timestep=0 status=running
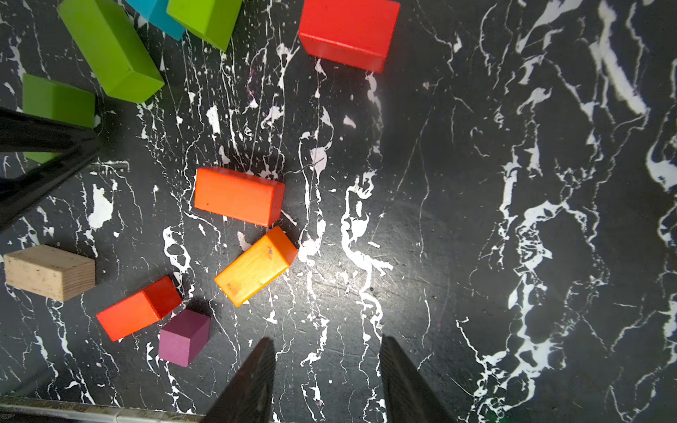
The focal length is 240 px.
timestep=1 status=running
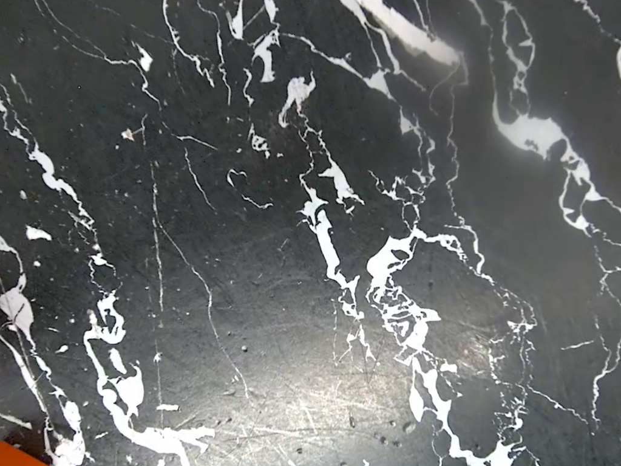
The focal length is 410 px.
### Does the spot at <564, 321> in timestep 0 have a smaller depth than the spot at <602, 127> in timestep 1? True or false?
False.

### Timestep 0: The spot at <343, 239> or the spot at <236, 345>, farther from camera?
The spot at <236, 345>.

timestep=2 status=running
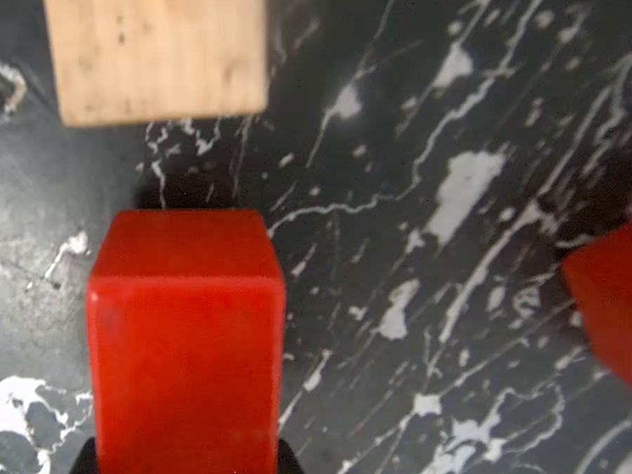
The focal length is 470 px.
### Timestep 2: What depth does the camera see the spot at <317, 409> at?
123 millimetres.

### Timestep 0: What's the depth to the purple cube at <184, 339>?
207 millimetres.

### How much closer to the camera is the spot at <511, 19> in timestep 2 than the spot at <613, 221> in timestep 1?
68 millimetres.

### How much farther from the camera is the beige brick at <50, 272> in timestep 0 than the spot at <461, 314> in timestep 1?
29 millimetres.

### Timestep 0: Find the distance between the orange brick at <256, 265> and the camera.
184 millimetres.

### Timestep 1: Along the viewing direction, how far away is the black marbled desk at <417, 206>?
179 millimetres.

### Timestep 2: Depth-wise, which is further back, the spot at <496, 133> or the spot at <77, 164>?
The spot at <496, 133>.

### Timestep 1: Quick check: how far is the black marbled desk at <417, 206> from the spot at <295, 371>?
91 millimetres.

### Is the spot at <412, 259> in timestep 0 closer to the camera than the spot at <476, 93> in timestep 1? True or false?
False.

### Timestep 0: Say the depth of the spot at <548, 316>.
194 millimetres.

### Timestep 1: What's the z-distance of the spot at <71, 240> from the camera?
196 millimetres.

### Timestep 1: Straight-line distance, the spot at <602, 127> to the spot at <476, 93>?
57 millimetres.

